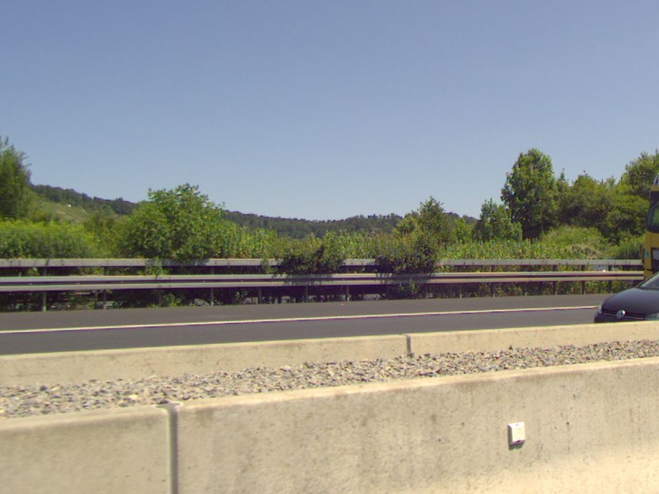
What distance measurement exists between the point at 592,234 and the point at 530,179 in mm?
9399

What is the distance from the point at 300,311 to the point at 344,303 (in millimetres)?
2066

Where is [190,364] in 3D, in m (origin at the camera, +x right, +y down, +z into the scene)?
(-1.01, 0.83, 5.37)

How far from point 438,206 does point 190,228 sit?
147 feet

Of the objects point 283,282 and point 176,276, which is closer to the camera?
point 176,276

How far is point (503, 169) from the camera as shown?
67018mm

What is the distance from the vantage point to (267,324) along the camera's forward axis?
13.5m

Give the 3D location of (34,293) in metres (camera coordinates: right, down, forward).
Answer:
(-7.25, 1.09, 18.39)

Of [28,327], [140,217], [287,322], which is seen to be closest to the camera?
[28,327]

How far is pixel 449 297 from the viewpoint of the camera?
19096 millimetres

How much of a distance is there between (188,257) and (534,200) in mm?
50341

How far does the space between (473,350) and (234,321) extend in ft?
27.0

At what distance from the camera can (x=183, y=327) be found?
12836 mm

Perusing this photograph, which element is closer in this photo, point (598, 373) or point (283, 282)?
point (598, 373)

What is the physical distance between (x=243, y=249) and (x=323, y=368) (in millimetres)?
14536

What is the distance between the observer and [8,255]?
17045 mm

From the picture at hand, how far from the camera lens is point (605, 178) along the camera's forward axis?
65.3 metres

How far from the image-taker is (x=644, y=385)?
3991 millimetres

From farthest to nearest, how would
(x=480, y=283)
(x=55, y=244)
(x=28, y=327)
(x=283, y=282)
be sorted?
(x=480, y=283)
(x=283, y=282)
(x=55, y=244)
(x=28, y=327)

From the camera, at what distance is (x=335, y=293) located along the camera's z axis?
68.9ft

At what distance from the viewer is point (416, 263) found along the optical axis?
849 inches

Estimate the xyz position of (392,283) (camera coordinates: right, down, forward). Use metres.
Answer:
(1.89, 1.05, 21.05)

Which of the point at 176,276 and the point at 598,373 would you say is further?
the point at 176,276
